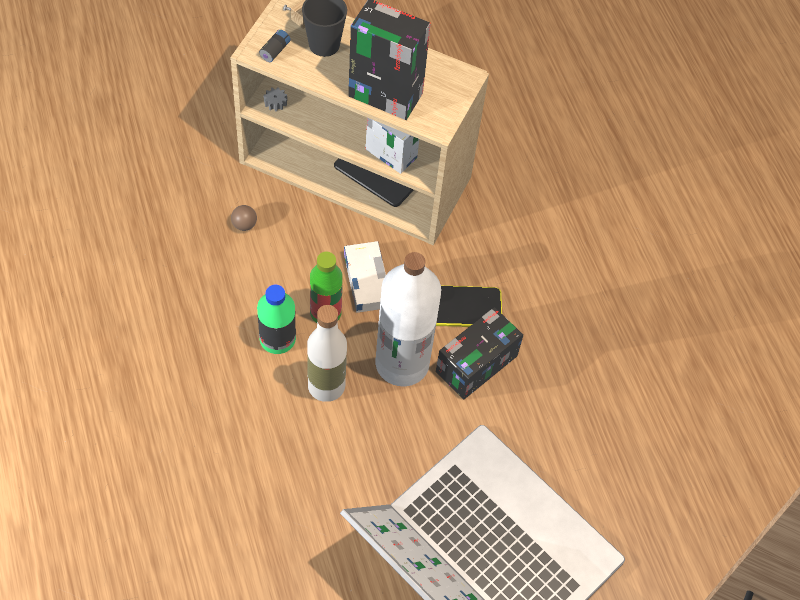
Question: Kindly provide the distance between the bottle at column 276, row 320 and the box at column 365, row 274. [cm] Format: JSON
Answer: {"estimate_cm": 21}

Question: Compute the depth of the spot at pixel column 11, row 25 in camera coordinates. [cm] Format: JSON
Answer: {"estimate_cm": 244}

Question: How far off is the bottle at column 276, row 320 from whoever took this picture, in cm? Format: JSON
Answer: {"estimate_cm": 203}

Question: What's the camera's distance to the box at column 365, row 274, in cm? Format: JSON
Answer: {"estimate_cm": 218}

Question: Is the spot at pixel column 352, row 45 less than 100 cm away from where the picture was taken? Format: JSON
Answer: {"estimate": false}

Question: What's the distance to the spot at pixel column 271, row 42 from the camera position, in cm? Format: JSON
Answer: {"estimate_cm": 205}

